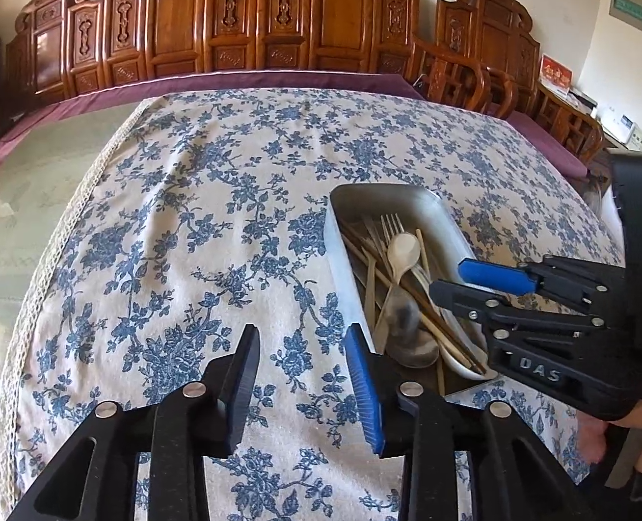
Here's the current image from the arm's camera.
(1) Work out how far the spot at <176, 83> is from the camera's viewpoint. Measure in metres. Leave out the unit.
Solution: 0.915
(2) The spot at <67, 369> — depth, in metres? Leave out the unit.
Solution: 0.181
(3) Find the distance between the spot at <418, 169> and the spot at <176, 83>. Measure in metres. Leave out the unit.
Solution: 1.007
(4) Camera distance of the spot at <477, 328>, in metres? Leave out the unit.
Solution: 0.251
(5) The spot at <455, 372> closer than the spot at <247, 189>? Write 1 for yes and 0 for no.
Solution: 1
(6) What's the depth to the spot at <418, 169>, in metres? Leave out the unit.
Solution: 0.430
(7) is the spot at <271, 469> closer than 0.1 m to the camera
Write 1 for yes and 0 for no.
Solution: 0
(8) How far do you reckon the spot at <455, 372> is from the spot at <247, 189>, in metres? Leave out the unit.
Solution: 0.301
